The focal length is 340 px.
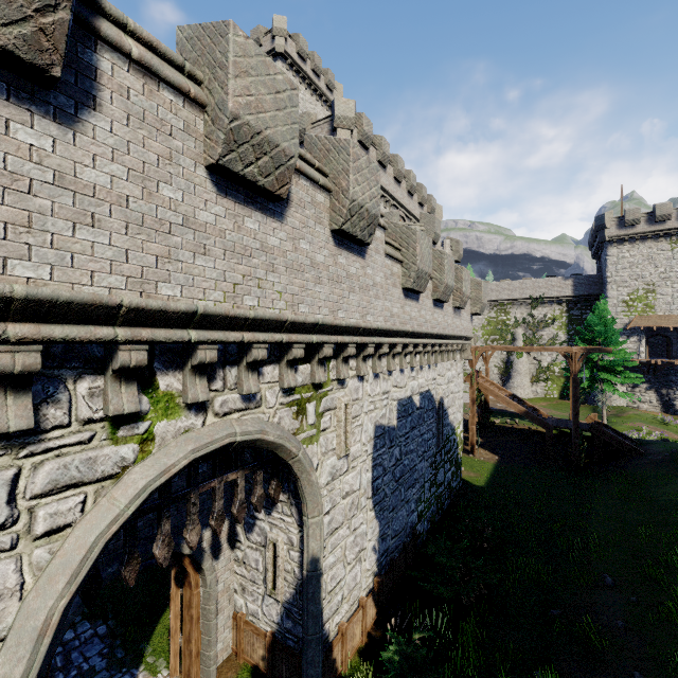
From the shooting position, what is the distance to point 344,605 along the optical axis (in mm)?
8594

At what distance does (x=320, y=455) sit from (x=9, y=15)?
754cm

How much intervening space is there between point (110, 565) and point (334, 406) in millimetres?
5187

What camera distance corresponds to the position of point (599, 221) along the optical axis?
132 feet

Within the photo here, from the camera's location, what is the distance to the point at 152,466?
433 cm

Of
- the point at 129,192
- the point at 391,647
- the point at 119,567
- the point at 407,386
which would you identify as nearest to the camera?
the point at 129,192

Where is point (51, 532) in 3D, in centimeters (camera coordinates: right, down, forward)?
(-305, 205, 360)

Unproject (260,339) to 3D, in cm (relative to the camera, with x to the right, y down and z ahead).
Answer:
(-129, 1, 553)

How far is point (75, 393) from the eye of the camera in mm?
3777

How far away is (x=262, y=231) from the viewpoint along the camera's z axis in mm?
5473

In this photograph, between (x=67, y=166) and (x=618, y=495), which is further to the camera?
(x=618, y=495)

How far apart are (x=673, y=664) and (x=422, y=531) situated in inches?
286

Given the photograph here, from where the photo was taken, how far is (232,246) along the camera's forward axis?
497cm

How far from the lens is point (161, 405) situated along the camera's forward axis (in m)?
4.60

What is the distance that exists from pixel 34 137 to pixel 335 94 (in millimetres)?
46203

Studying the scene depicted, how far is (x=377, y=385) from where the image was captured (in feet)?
33.5

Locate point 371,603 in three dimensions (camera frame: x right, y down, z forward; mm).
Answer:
(907, 7419, 9516)

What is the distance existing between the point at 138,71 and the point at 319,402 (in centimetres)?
614

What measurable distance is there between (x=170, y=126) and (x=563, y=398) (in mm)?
52795

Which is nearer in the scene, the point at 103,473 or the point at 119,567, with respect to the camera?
the point at 103,473

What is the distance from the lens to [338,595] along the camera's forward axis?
8344 millimetres

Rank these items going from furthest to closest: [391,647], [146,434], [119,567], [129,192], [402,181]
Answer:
[402,181] > [391,647] > [119,567] > [146,434] > [129,192]

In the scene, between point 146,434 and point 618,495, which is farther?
point 618,495
